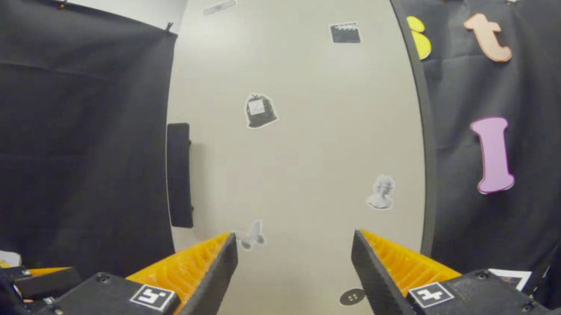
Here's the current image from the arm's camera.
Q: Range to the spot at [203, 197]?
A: Roughly 0.304 m
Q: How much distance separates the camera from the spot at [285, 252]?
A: Roughly 0.295 m
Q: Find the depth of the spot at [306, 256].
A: Roughly 0.293 m
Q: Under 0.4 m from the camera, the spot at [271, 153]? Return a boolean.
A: True
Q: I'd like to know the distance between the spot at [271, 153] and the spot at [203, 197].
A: Roughly 0.112 m
